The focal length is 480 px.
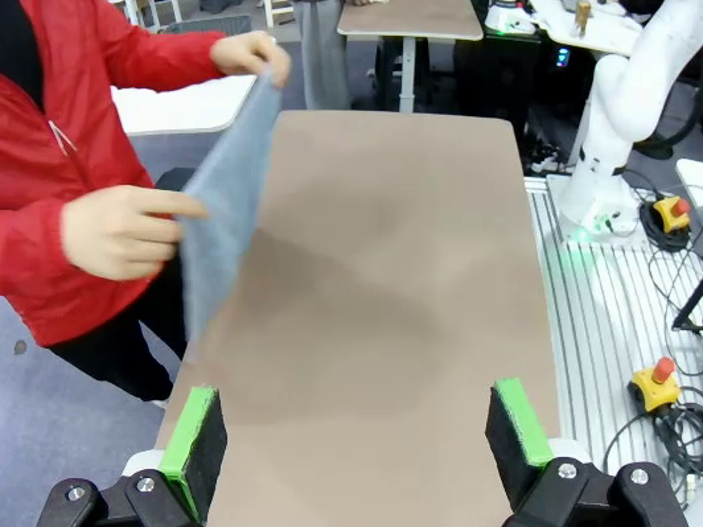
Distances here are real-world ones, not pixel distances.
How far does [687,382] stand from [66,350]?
1227 millimetres

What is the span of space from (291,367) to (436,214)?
0.421m

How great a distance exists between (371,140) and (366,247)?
338mm

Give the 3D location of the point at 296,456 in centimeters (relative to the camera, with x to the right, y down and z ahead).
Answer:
(-7.7, 27.0, 63.3)

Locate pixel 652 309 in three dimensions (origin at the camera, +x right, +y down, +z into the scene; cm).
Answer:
(66.9, 10.3, 92.1)

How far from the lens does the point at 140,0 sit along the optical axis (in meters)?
3.703

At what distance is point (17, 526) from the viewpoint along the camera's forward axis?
1.266 m

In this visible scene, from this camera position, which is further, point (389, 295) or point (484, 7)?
point (484, 7)

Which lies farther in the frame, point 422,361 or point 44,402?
point 44,402

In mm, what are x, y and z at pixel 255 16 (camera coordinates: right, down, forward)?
(-913, -2344, 4086)

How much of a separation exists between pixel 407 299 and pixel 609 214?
1.948ft

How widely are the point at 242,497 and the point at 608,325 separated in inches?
30.75

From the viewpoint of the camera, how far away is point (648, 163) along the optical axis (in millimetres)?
2429

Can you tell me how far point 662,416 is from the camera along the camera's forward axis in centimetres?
72.8

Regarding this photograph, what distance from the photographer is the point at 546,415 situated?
0.652 meters

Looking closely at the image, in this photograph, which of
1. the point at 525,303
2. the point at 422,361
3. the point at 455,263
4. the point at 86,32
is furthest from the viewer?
the point at 455,263

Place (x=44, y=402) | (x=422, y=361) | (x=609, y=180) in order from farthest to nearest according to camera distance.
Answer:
(x=44, y=402)
(x=609, y=180)
(x=422, y=361)

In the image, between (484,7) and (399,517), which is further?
(484,7)

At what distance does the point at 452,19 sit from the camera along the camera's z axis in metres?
1.678

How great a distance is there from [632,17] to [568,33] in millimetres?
724

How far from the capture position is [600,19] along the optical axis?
201.7 centimetres

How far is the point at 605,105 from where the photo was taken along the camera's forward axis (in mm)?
841

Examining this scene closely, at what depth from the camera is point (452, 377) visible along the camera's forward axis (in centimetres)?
70.5
